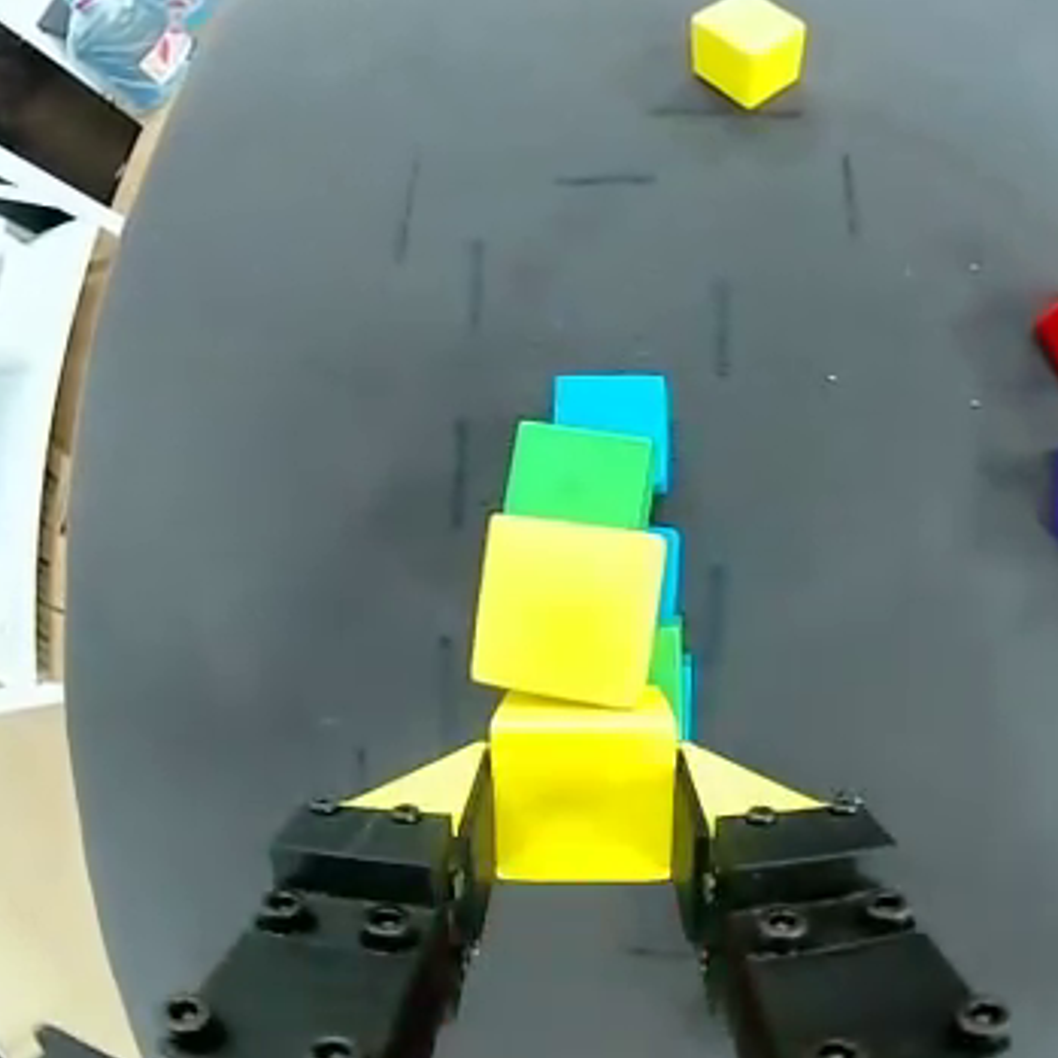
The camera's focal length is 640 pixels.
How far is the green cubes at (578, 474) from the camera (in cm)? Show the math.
Real size: about 3.1 cm
Endpoints: (511, 466), (652, 484)
Size in pixels = sqrt((652 - 511)^2 + (484 - 466)^2) = 142 px
Depth = focal length * real size / size in pixels = 640 * 3.1 / 142 = 14.0 cm
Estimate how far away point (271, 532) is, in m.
0.22
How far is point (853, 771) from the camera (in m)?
0.18
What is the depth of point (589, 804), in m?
0.10
